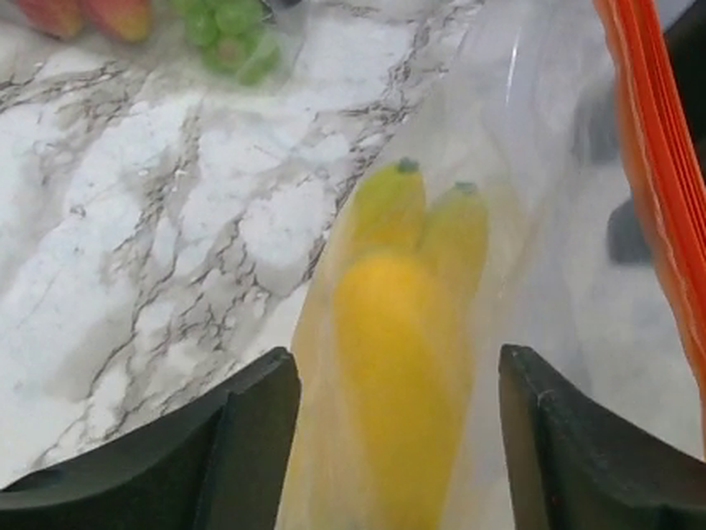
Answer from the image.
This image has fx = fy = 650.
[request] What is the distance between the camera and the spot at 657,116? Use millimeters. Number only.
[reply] 122
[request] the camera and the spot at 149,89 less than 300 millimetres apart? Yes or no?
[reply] no
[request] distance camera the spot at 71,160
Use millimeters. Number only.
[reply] 373
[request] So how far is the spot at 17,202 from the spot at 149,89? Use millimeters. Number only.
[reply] 103
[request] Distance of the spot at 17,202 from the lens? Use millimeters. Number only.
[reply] 355
